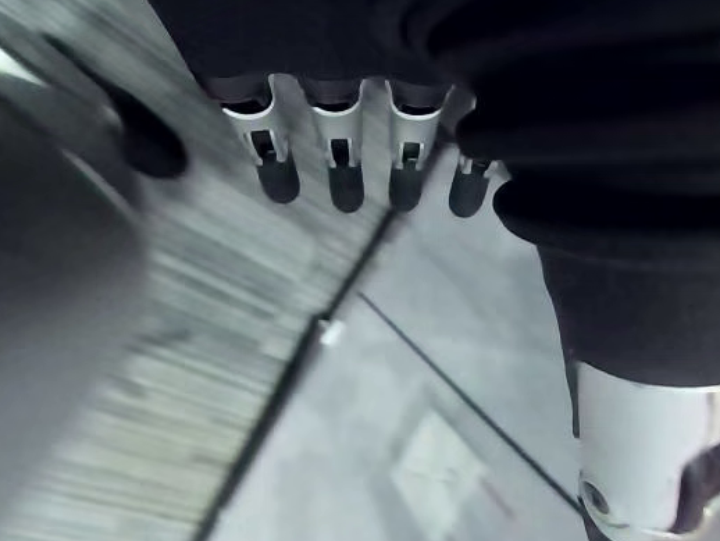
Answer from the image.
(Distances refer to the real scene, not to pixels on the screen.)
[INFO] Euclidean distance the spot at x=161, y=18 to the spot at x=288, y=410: 695mm
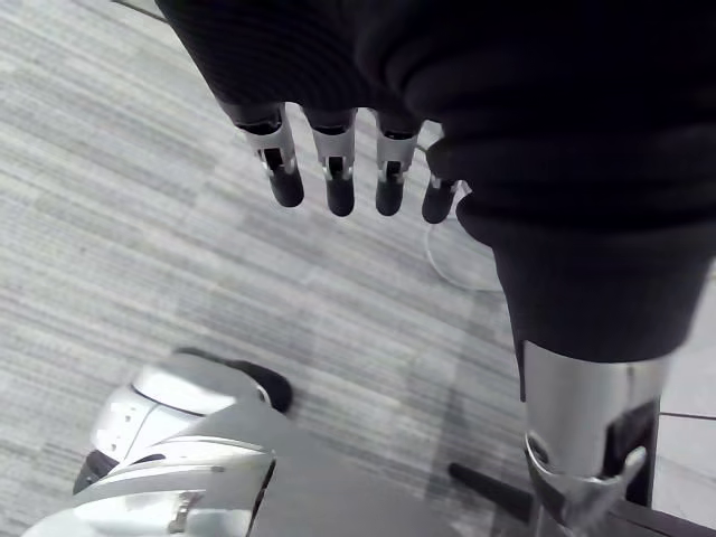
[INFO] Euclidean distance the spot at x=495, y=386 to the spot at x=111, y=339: 683mm
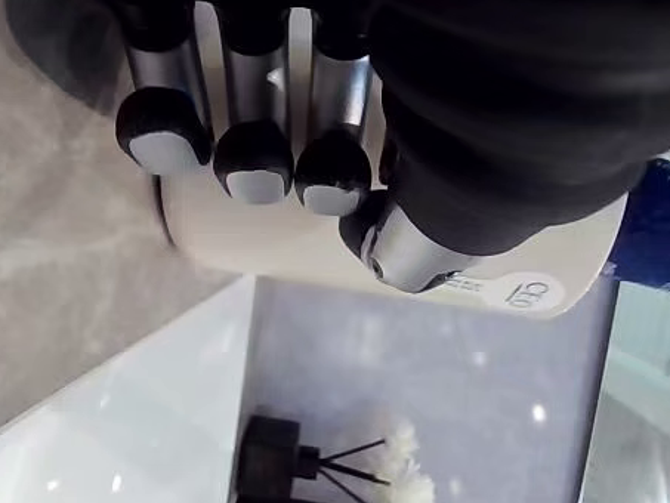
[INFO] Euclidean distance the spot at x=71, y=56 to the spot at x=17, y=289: 62mm
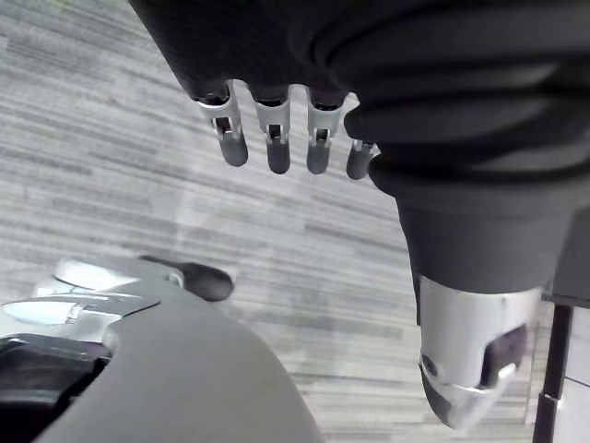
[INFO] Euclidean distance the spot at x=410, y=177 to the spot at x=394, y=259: 758mm
